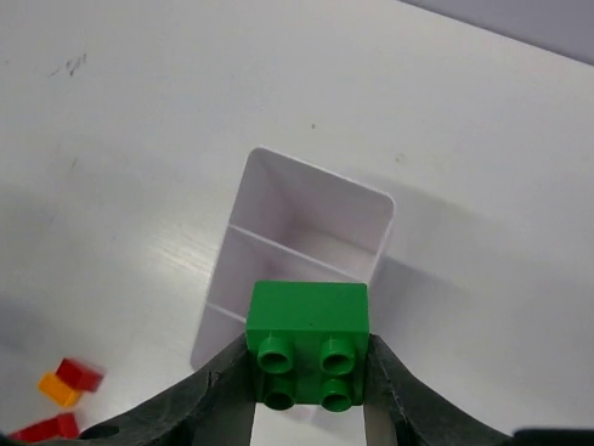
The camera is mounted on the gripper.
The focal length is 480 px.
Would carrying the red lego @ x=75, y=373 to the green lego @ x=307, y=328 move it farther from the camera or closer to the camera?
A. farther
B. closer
B. closer
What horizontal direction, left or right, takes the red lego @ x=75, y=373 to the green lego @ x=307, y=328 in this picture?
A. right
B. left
A. right
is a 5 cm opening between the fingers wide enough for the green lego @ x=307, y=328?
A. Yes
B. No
A. Yes
